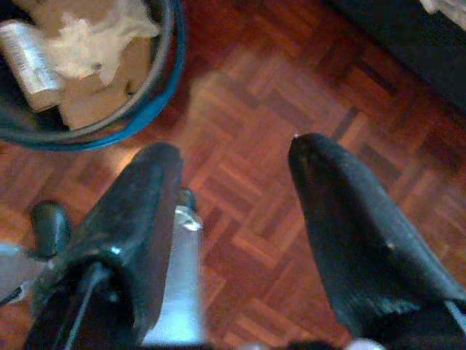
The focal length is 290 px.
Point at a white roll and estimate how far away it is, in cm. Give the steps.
Position in the image: (28, 61)
Opposite edges: (12, 72), (46, 55)
Size in the image = √((46 - 12)² + (72 - 55)²) = 38 px
True size ≈ 5.7 cm
Distance from the camera = focal length · true size / size in the image = 290 · 5.7 / 38 = 43.5 cm
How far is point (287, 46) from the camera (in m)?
0.644
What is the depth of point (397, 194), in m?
0.712
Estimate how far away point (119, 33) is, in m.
0.448
